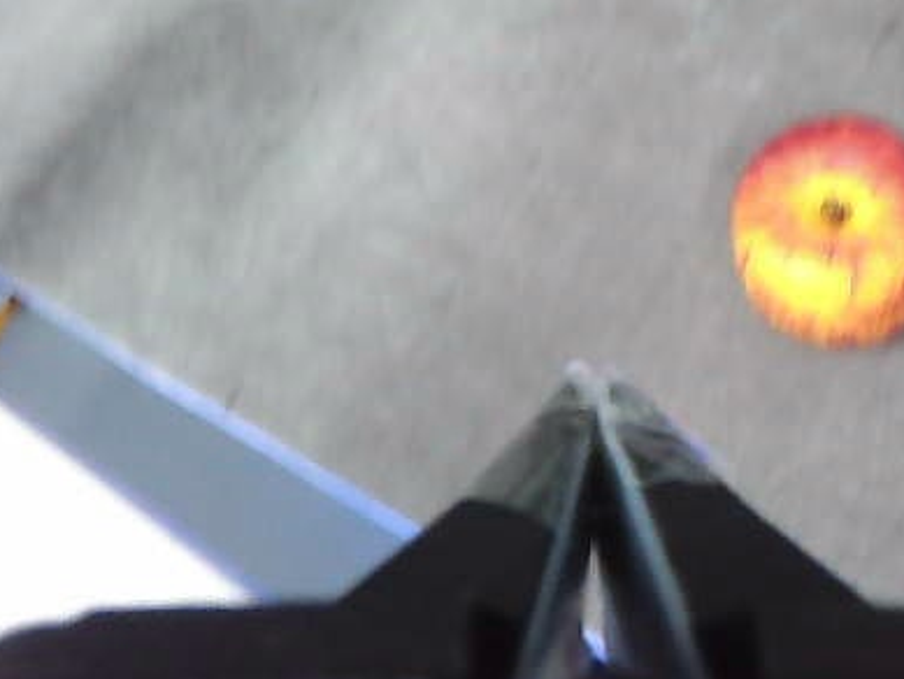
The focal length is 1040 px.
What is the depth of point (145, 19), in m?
0.60
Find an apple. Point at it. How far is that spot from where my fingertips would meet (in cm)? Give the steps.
Where the fingertips would meet: at (596, 400), depth ≈ 13.4 cm
Apple: at (844, 236), depth ≈ 31.6 cm
Ahead = object depth − fingertip depth = 31.6 − 13.4 = 18.2 cm
Right of the fingertips ≈ 7.5 cm
Down from the fingertips ≈ -1.5 cm
Total distance = √(ahead² + right² + down²) = √(18.2² + 7.5² + (-1.5)²) = 19.7 cm
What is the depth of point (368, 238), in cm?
46.5
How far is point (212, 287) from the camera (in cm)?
48.5
